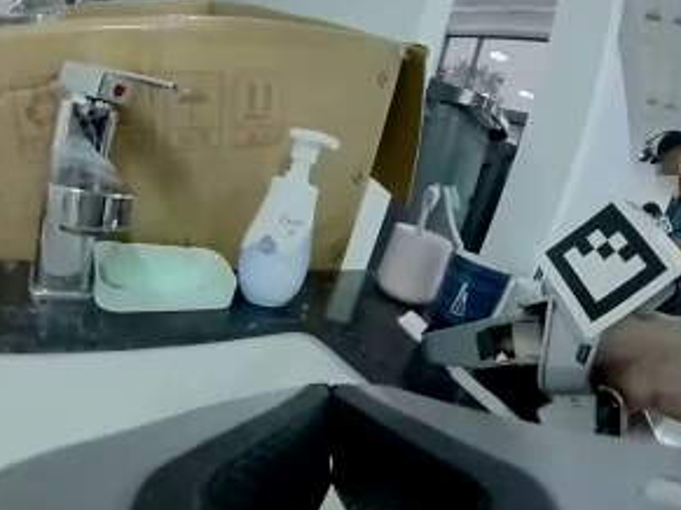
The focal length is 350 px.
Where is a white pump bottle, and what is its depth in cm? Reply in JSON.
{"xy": [274, 237], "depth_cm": 31.2}
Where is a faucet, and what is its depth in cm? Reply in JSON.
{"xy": [85, 183], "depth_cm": 14.2}
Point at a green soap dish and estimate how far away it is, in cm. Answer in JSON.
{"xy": [164, 277], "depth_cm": 27.5}
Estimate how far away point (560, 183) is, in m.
1.20
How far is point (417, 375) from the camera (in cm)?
29.2
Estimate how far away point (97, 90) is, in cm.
20.1
